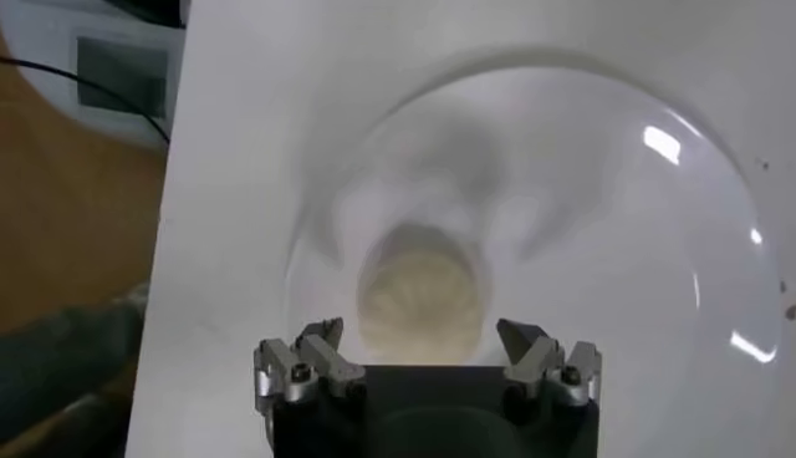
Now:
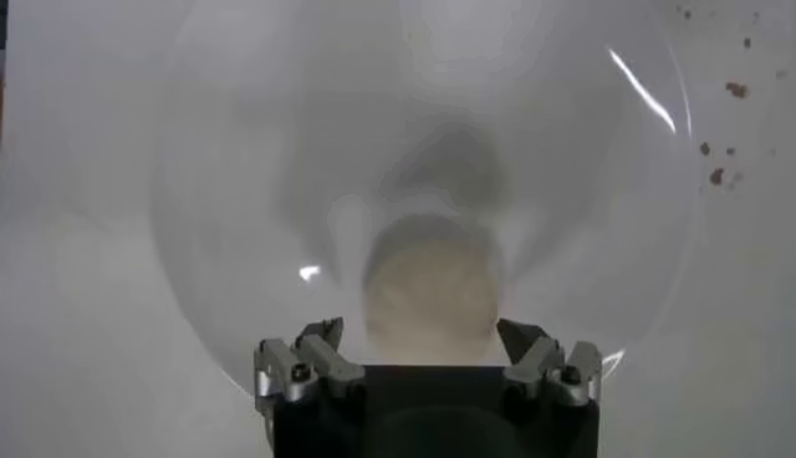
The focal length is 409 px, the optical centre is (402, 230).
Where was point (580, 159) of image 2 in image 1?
[663, 295]
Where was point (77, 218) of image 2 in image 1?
[210, 332]
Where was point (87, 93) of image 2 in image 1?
[228, 225]
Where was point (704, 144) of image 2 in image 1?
[781, 282]
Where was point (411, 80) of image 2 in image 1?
[515, 224]
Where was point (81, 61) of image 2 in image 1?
[225, 198]
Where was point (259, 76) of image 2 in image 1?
[383, 221]
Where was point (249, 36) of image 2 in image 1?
[379, 190]
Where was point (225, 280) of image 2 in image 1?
hidden
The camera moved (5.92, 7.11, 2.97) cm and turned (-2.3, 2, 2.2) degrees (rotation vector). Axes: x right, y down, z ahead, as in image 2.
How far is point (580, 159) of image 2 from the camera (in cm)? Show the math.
Same point in image 1: (663, 295)
Lens distortion: small
With the camera's turn undone = (663, 295) rotated by (2.3, -2, -2.2) degrees = (644, 268)
Parallax in y = 268 − 159 = 109 px
Pixels from centre = 268 − 230 = 38 px
Depth = (focal length × move down − pixels from centre × move ahead) / parallax = (409 × 7.11 − 38 × 2.97) / 109 = (2907.99 − 112.86) / 109 = 2795.13 / 109 = 25.6 cm
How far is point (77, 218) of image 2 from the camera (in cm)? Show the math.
Same point in image 1: (210, 332)
Lens distortion: small
With the camera's turn undone = (210, 332) rotated by (2.3, -2, -2.2) degrees = (198, 324)
Parallax in x = 198 − 77 = 121 px
Pixels from centre = 198 − 402 = -204 px
Depth = (focal length × move right − pixels from centre × move ahead) / parallax = (409 × 5.92 − (-204) × 2.97) / 121 = (2421.28 − (-605.88)) / 121 = 3027.16 / 121 = 25.0 cm
